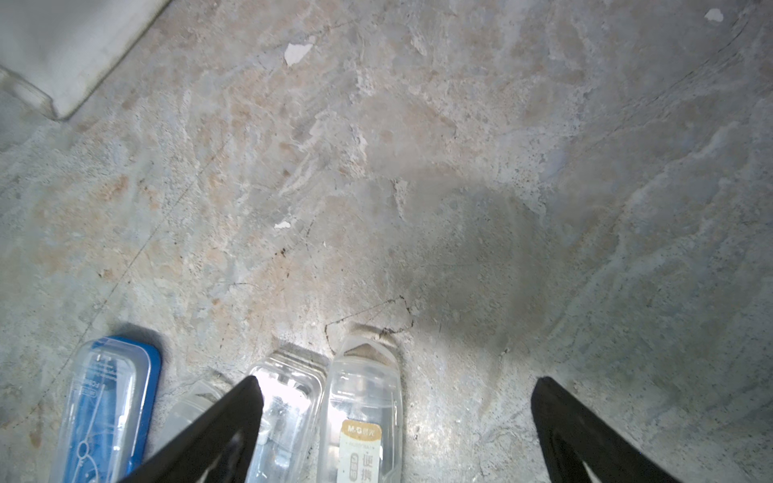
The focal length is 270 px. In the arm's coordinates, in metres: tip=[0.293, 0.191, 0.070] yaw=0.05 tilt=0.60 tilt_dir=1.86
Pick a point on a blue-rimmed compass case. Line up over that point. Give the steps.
Blue-rimmed compass case: at (116, 366)
Where the gripper would land: (412, 343)
Offset right in the image ≈ -0.187 m
Offset up in the image ≈ -0.018 m
Image right, in the arm's axes = (cos(yaw), sin(yaw)) = (cos(0.05), sin(0.05)) = (0.999, 0.050)
Image up, in the arm's axes = (-sin(yaw), cos(yaw)) = (-0.050, 0.999)
Move = offset right × image right + offset up × image up = -0.187 × (0.999, 0.050) + (-0.018) × (-0.050, 0.999) = (-0.186, -0.027) m
New position = tip + move = (0.293, 0.191) + (-0.186, -0.027) = (0.107, 0.164) m
Length of the move = √((-0.186)² + (-0.027)²) = 0.188 m
Lined up already (within 0.02 m)? 0.188 ≥ 0.02, so no
